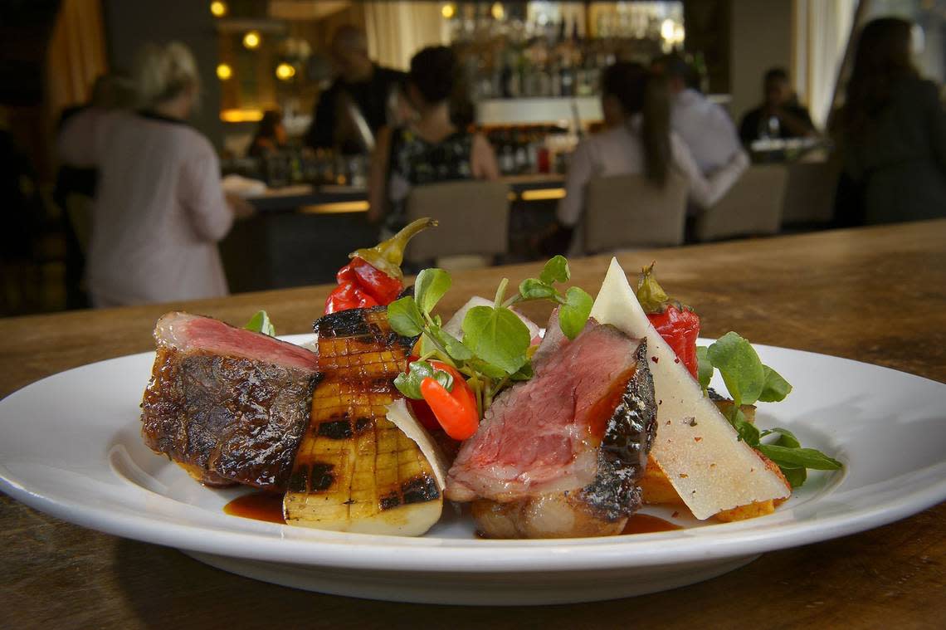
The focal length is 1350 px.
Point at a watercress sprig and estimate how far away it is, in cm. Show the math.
Location: (486, 326)
Edges: (399, 334), (590, 310)
Size in pixels = sqrt((590 - 399)^2 + (334 - 310)^2) = 193 px
True size: about 6.0 cm
Distance from the camera = focal length * true size / size in pixels = 1350 * 6.0 / 193 = 42.0 cm
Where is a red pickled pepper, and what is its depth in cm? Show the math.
Location: (670, 319)
Edges: (641, 273), (696, 378)
Size in pixels = sqrt((696 - 641)^2 + (378 - 273)^2) = 119 px
True size: about 3.8 cm
Distance from the camera = focal length * true size / size in pixels = 1350 * 3.8 / 119 = 43.1 cm
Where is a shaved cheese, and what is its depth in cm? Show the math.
Location: (688, 419)
Edges: (605, 277), (741, 504)
Size in pixels = sqrt((741 - 605)^2 + (504 - 277)^2) = 265 px
True size: about 7.8 cm
Distance from the camera = focal length * true size / size in pixels = 1350 * 7.8 / 265 = 39.7 cm
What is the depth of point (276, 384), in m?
0.44
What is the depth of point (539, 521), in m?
0.38
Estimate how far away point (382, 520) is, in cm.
38.8
